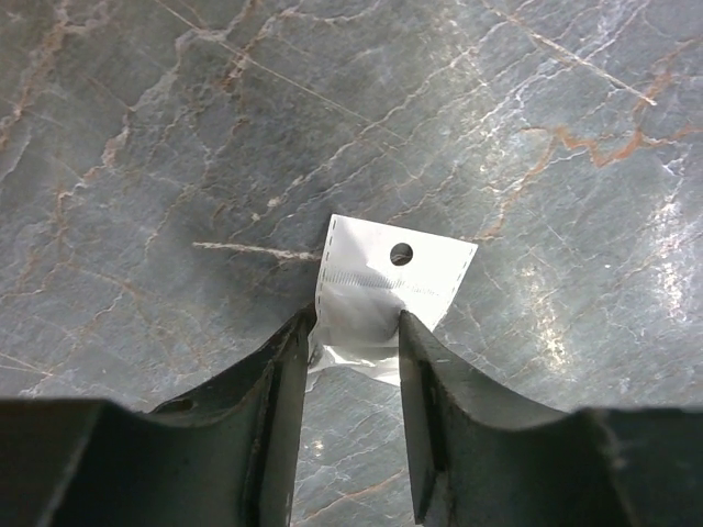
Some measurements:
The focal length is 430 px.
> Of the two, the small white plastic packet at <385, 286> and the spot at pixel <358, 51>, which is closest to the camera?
the spot at pixel <358, 51>
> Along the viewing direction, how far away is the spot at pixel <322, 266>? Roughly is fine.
14 cm
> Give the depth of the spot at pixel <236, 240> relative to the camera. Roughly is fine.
13 cm
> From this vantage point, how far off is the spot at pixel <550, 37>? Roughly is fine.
11 cm
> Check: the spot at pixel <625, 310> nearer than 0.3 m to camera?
yes
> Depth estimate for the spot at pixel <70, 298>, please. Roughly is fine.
13 cm
